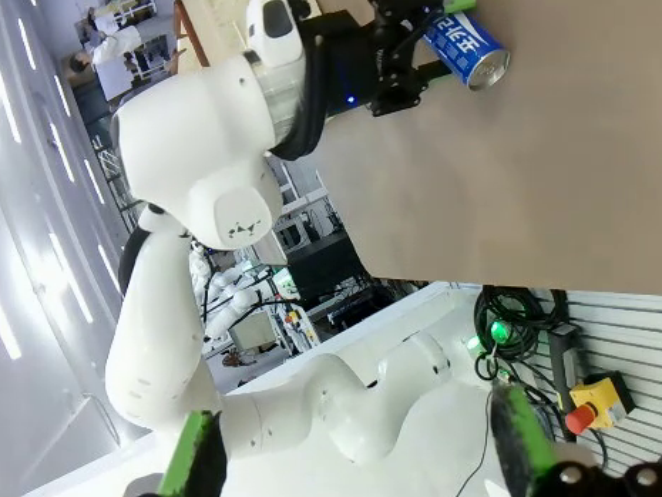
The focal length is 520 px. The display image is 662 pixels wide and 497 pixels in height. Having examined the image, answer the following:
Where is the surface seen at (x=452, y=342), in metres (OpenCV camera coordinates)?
(0.224, 0.174, 0.930)

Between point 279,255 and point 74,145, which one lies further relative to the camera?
point 74,145

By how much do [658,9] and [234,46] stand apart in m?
0.56

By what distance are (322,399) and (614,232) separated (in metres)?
0.59

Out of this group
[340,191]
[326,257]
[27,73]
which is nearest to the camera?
[340,191]

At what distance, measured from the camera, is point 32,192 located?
4.62 meters

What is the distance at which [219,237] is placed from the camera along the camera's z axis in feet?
1.34

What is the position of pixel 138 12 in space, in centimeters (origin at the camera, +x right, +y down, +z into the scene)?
(-235.7, -285.7, 554.3)

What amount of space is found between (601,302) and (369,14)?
0.51 meters

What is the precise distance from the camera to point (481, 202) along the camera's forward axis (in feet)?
1.95

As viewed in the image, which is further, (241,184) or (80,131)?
(80,131)

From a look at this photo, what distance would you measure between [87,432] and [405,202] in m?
3.55

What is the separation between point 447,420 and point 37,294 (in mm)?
3545

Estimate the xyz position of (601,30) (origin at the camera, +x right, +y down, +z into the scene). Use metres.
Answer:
(0.202, -0.169, 0.333)

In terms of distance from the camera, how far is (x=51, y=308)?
401.4 cm

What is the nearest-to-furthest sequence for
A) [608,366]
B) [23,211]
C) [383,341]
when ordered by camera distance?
[608,366] → [383,341] → [23,211]

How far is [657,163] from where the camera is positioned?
0.34m

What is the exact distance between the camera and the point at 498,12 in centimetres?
42.3

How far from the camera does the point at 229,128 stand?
1.274 ft

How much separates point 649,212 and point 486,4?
0.24 metres

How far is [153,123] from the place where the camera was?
0.38 m

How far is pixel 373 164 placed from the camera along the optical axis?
82.6 cm

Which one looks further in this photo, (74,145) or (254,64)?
(74,145)
